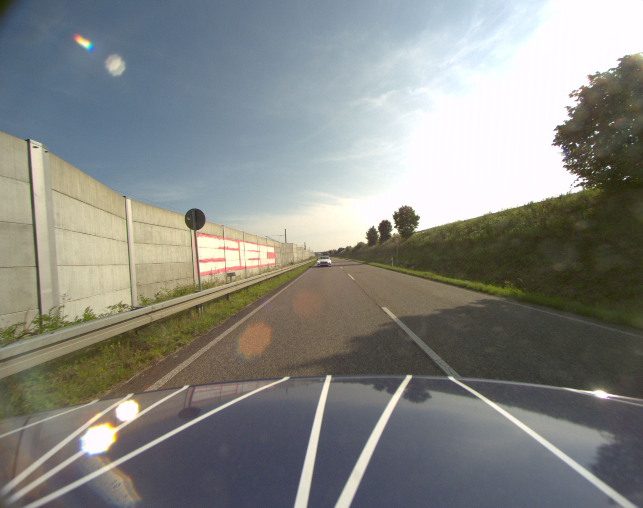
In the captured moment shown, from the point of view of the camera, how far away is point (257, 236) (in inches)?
1214

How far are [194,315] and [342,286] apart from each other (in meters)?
7.32

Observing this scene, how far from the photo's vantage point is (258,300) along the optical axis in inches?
353

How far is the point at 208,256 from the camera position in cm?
1792

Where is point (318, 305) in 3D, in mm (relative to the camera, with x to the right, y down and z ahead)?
(-99, 1724, 7941)

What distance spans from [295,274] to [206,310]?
1212cm

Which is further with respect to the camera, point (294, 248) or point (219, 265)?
point (294, 248)

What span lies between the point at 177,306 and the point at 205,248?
43.0ft

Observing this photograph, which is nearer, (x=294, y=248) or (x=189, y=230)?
(x=189, y=230)

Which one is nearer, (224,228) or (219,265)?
(219,265)

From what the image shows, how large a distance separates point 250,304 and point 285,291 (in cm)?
320

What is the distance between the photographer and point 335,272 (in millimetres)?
22028

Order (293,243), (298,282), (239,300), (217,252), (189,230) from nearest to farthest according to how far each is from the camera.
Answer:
(189,230) < (239,300) < (298,282) < (217,252) < (293,243)

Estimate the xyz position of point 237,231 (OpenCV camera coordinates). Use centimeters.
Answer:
(-834, -218, 2388)

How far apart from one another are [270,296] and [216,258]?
11.1 meters

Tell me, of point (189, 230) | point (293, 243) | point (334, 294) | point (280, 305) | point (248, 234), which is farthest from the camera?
point (293, 243)

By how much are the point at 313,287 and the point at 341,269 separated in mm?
13665

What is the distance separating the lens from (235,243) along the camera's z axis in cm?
2298

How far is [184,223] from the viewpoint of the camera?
6.56 metres

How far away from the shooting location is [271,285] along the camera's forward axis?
1295cm

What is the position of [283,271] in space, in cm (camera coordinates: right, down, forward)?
(-272, 127, 1700)

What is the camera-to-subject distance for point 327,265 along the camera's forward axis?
3369cm

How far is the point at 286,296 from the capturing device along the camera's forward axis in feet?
32.3
